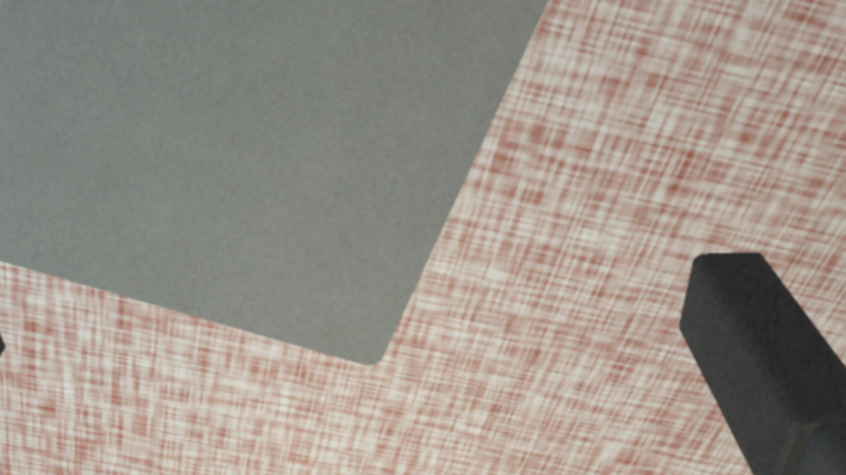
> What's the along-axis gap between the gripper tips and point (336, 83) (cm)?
around 26.5 centimetres
